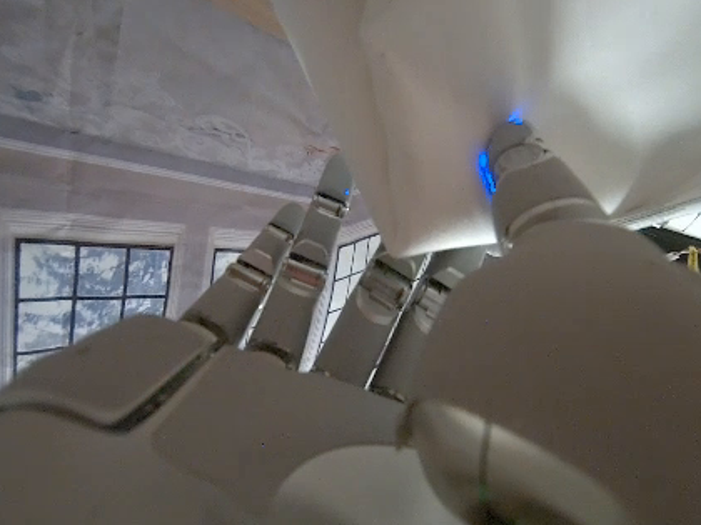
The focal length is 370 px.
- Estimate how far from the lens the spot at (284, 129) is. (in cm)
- 62.0 cm
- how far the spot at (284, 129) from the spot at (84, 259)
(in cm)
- 33.7 cm
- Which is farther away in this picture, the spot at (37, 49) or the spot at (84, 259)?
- the spot at (84, 259)
